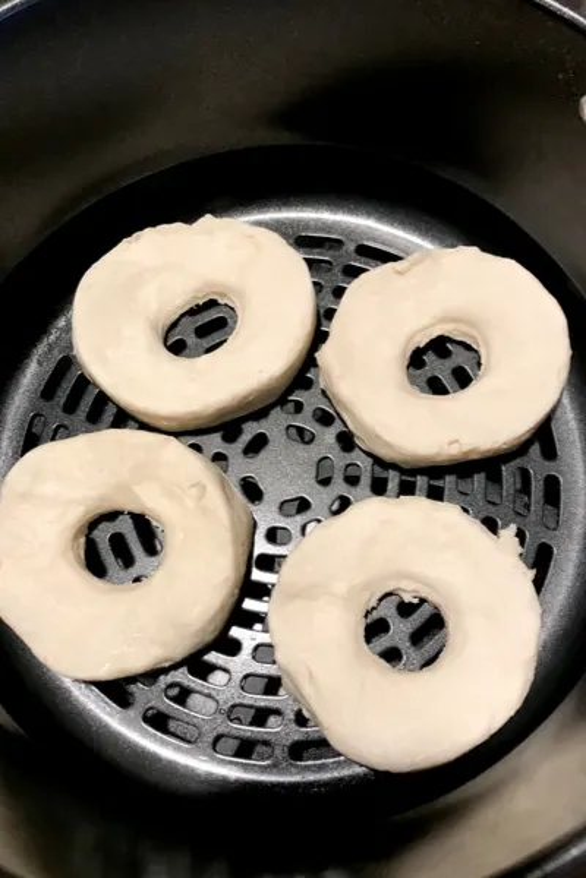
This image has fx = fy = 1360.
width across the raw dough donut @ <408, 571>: 7.6 centimetres.
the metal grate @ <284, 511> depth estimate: 42.7 centimetres.
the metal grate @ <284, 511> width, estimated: 17.6 centimetres.
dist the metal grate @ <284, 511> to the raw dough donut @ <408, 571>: 5.2 centimetres.
